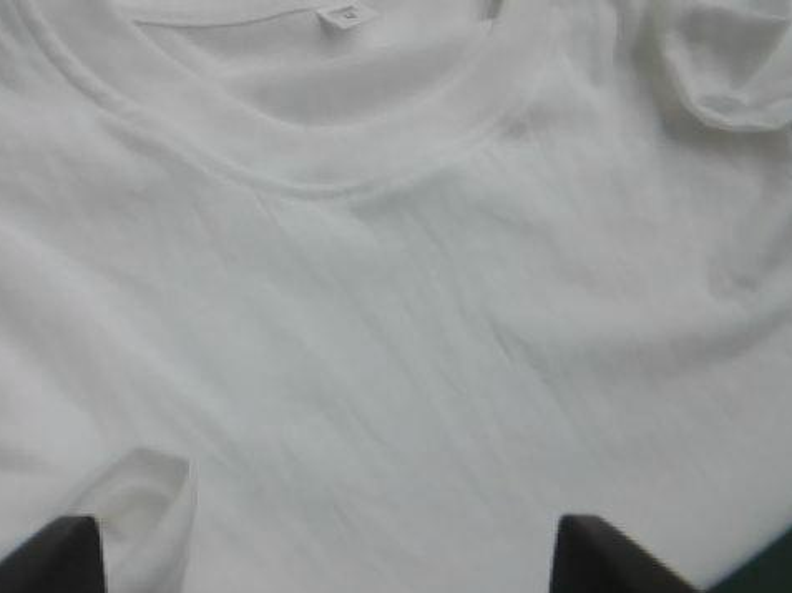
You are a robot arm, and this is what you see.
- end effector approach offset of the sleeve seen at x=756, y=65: 233 millimetres.
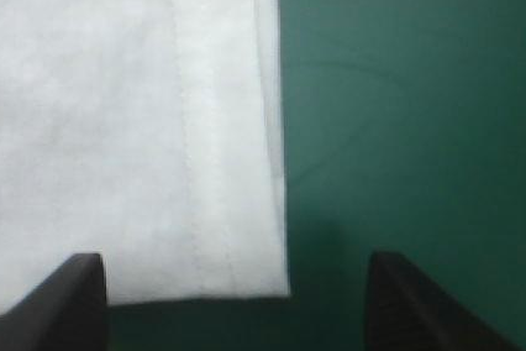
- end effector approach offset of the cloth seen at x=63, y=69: 29 millimetres.
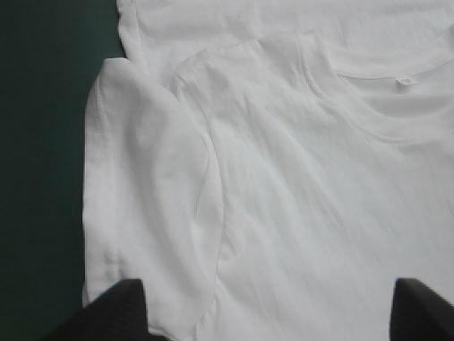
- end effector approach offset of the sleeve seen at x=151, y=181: 179 millimetres.
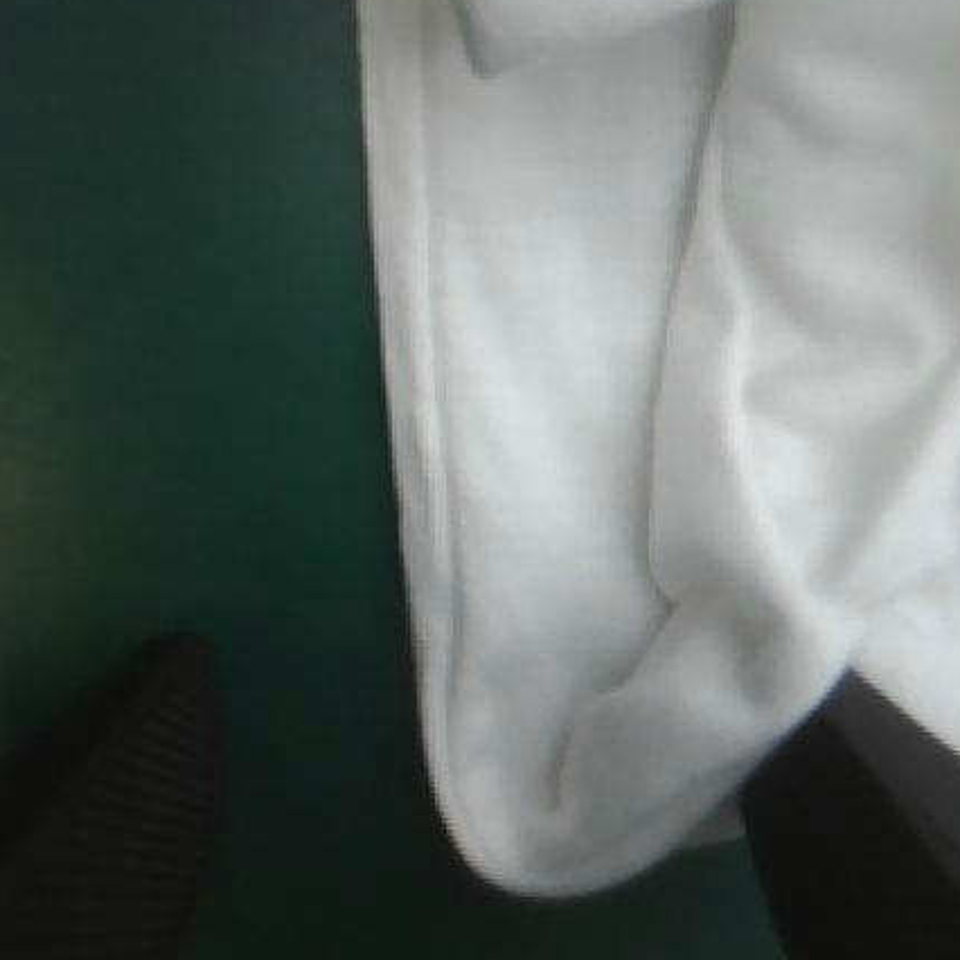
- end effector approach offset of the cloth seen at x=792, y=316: 7 millimetres.
